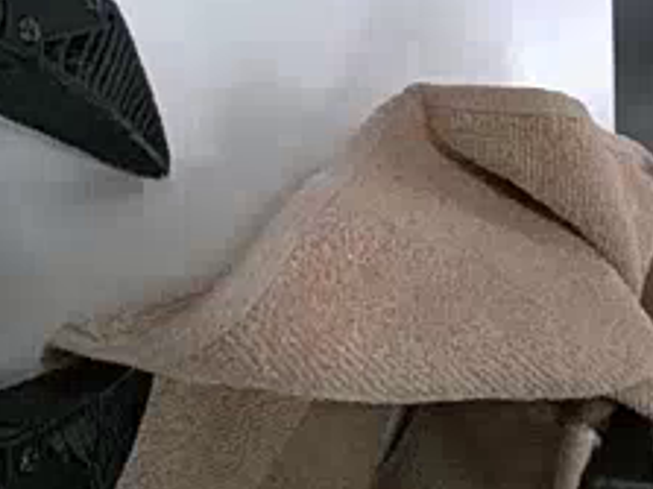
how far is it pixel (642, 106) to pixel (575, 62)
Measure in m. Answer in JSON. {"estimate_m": 3.48}
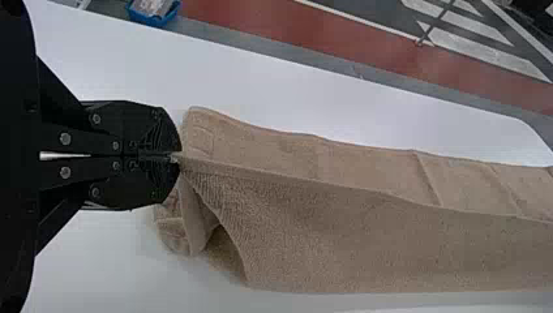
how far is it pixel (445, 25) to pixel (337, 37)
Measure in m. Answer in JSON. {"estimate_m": 2.50}
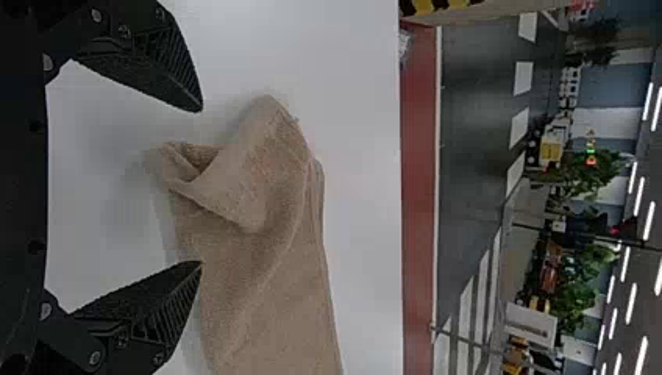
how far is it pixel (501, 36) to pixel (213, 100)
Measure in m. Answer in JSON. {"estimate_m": 5.31}
